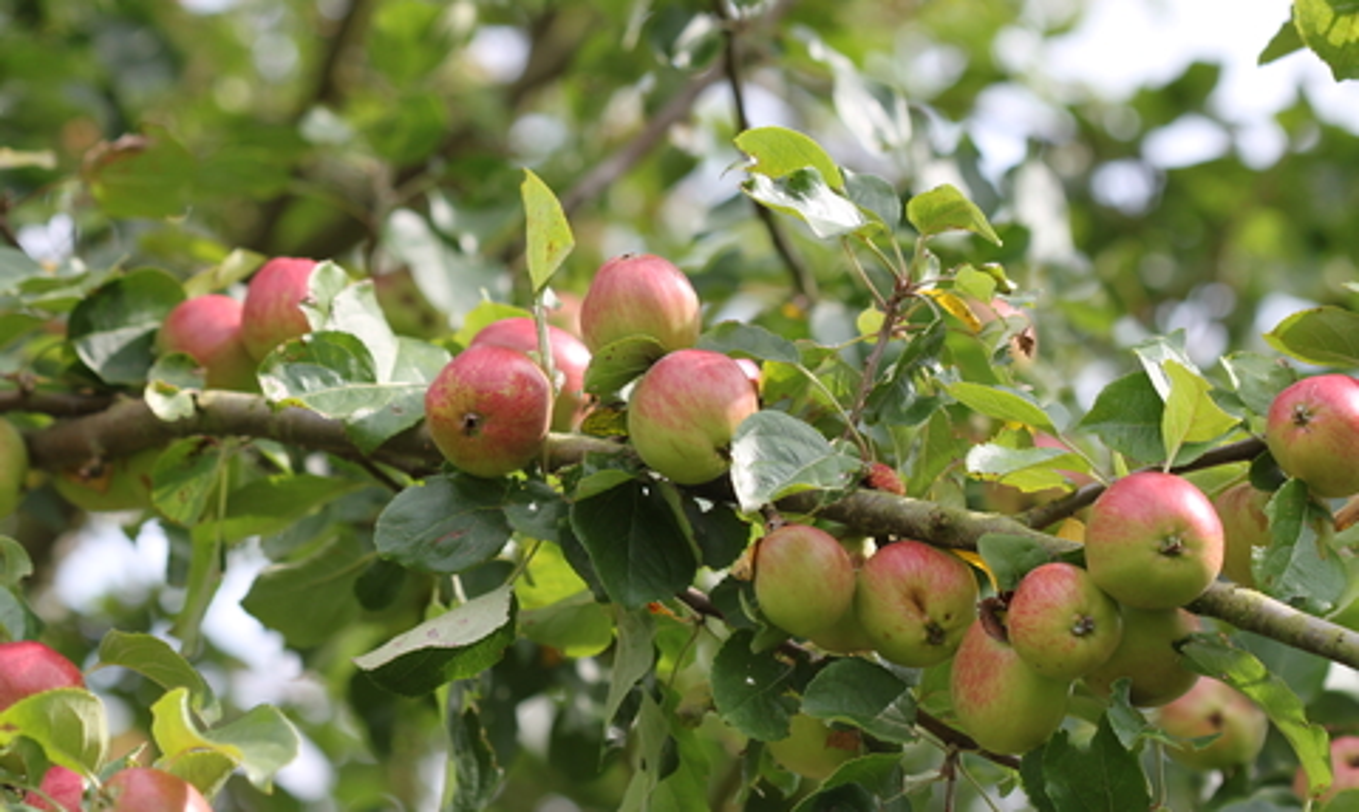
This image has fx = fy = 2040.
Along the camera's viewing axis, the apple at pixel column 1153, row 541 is 78.3 cm out.
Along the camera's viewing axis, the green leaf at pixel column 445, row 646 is 86.0 cm out.
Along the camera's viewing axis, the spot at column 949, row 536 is 84.7 cm out.
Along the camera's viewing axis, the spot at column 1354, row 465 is 81.6 cm out.
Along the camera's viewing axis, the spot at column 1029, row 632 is 80.2 cm out.
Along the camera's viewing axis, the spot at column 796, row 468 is 80.6 cm out.
